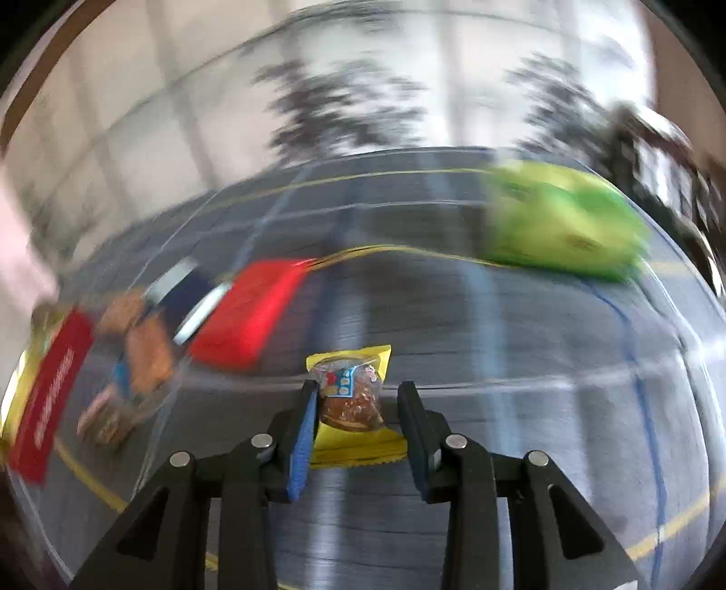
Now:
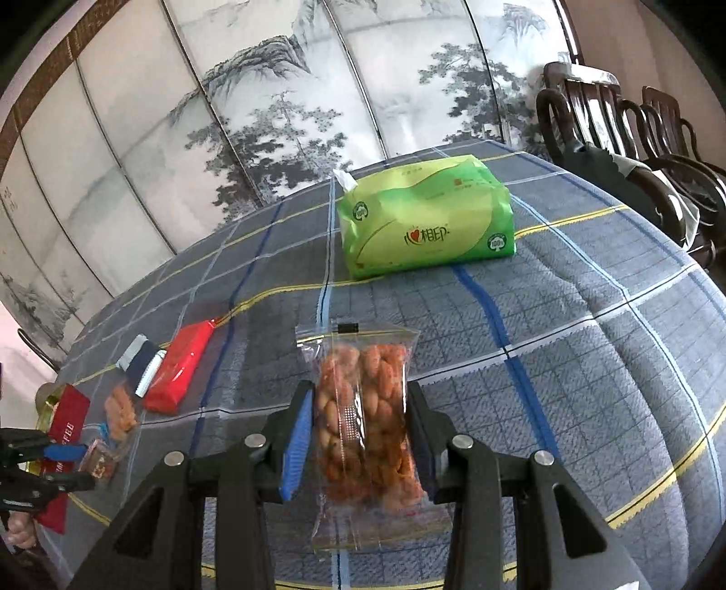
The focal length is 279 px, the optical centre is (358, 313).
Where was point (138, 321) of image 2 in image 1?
[178, 245]
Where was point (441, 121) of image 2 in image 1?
[517, 125]
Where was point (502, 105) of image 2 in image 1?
[579, 129]
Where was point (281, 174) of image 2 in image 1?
[345, 131]
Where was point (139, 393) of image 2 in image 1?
[179, 337]
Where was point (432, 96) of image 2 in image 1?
[515, 98]
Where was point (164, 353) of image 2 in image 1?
[223, 290]
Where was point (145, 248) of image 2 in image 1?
[187, 174]
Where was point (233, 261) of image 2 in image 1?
[315, 202]
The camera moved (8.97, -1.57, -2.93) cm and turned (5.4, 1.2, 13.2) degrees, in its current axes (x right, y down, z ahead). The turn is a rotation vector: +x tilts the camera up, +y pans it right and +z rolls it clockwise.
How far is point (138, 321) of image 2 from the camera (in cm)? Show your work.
In image 1: (178, 245)
Lens distortion: too large to triangulate
Depth by eye ~ 36.7 cm
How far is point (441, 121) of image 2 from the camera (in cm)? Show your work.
In image 1: (517, 125)
Lens distortion: too large to triangulate
Depth by eye ~ 81.7 cm
